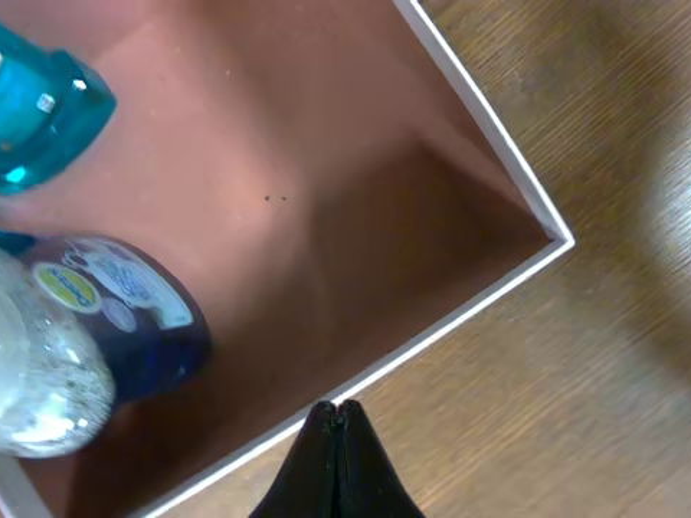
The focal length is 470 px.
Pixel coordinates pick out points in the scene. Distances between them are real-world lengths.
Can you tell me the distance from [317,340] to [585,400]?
13.1 centimetres

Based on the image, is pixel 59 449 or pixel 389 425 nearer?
pixel 59 449

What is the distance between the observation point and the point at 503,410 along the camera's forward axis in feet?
0.74

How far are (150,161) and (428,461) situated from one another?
203 mm

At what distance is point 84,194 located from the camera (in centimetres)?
23.7

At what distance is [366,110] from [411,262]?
7.7 centimetres

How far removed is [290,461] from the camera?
0.226ft

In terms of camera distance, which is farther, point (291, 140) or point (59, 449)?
point (291, 140)

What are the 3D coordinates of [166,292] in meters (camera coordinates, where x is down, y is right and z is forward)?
(0.015, -0.081, 0.211)

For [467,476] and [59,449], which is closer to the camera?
[59,449]

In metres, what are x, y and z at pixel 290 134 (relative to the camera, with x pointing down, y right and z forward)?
(-0.061, -0.027, 0.229)

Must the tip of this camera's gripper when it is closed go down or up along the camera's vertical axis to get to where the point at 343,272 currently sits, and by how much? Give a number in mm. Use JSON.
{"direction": "up", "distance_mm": 27}

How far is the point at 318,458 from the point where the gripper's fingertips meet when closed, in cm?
2.7

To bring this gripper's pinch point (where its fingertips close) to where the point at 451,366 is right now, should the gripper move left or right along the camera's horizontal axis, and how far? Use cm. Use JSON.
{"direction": "right", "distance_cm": 5.3}

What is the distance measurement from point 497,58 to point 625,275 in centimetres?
11.9

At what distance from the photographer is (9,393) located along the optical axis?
12.2 cm

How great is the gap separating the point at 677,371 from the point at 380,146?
0.18m

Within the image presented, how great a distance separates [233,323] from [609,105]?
8.19 inches

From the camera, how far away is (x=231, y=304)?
23.2 centimetres

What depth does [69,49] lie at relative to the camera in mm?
228

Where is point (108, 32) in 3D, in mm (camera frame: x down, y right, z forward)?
(-112, -117, 228)

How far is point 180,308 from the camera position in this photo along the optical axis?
214 mm

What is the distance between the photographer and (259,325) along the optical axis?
0.23 metres

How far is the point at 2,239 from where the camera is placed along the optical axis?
156 millimetres

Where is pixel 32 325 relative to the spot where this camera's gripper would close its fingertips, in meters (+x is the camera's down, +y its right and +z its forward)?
(-0.015, -0.084, 0.032)
